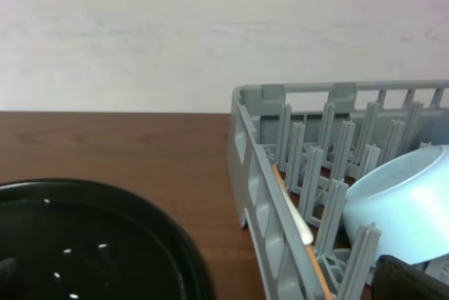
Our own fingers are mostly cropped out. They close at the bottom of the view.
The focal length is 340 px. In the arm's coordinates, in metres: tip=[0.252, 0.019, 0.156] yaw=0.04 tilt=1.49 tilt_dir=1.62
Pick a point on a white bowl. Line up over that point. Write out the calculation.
White bowl: at (431, 198)
Where the gripper would land: below the picture
Error right in the picture ≈ 0.151 m
Error up in the picture ≈ 0.119 m
Picture right, in the arm's axes = (cos(yaw), sin(yaw)) = (cos(0.04), sin(0.04)) = (0.999, 0.040)
Picture up, in the arm's axes = (-sin(yaw), cos(yaw)) = (-0.040, 0.999)
Move = error right * picture right + error up * picture up = 0.151 * (0.999, 0.040) + 0.119 * (-0.040, 0.999) = (0.146, 0.125) m
Goal = tip + move = (0.252, 0.019) + (0.146, 0.125) = (0.398, 0.144) m
Distance to move = sqrt(0.146^2 + 0.125^2) = 0.192 m
Lined up already (within 0.02 m)? 0.192 >= 0.02, so no
